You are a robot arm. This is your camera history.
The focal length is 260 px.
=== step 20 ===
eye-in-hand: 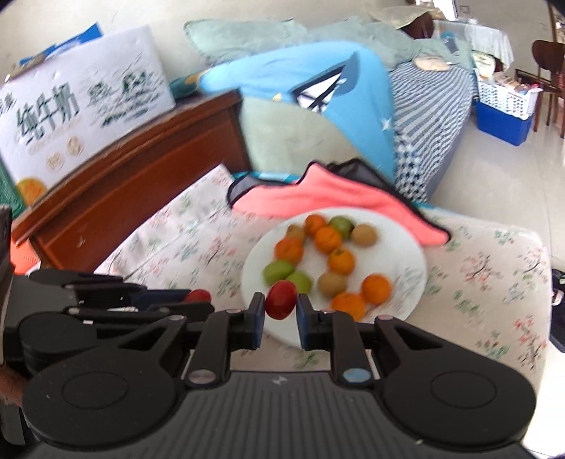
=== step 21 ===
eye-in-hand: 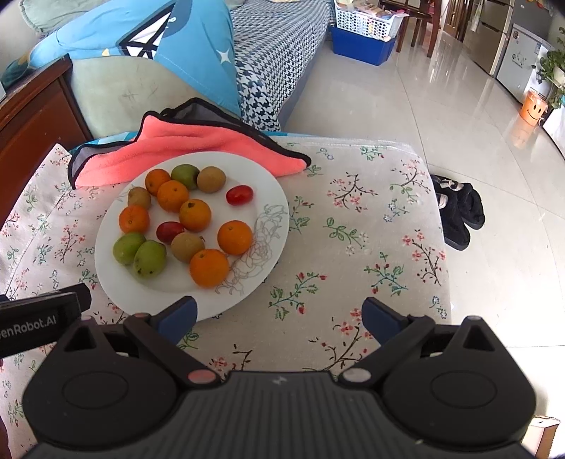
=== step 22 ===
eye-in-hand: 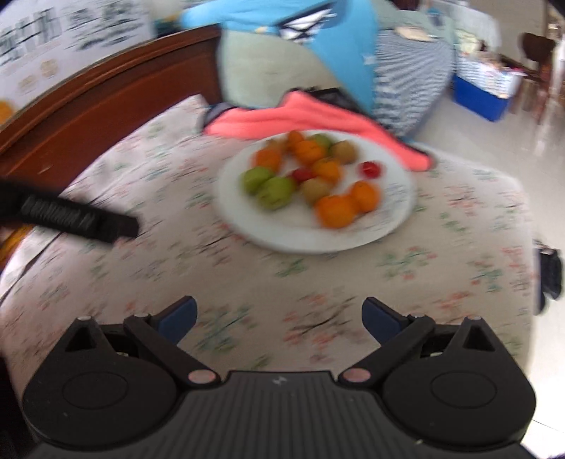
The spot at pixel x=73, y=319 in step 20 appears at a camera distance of 10.8 cm.
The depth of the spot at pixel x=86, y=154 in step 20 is 33.0 cm.
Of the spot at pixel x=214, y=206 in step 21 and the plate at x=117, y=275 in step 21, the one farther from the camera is the spot at pixel x=214, y=206 in step 21.
